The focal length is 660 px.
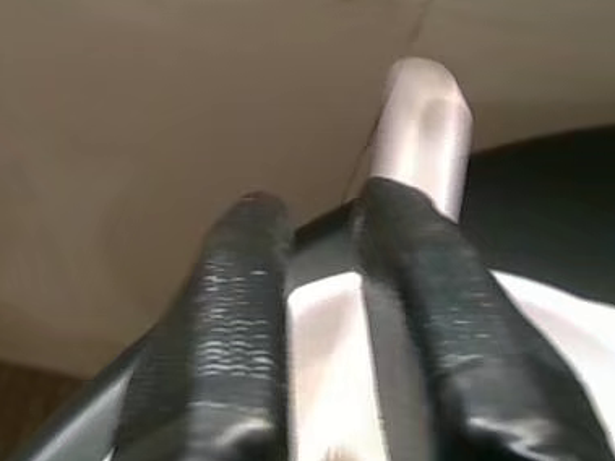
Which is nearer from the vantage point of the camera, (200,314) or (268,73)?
(200,314)

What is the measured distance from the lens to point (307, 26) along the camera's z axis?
24.7 cm

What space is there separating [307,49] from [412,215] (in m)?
0.191

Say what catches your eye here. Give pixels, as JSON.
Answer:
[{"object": "thin pale metal handle", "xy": [424, 116]}]

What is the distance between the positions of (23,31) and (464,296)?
0.850 feet

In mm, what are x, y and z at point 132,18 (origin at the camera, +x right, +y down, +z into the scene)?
(-70, -85, 253)

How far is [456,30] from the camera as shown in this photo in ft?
0.788

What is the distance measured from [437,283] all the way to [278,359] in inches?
0.74

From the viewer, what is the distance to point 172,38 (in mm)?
261

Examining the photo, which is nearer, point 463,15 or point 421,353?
point 421,353

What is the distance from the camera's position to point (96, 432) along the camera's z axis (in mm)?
184

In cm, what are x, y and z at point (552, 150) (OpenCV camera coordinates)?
(8.6, -2.9, 23.5)

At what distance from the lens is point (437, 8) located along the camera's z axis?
233mm

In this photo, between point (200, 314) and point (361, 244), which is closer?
point (200, 314)

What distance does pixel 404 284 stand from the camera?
0.071m

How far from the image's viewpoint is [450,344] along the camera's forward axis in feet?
0.208

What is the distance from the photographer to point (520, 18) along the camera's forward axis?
0.764ft

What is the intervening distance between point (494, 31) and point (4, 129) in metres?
0.256
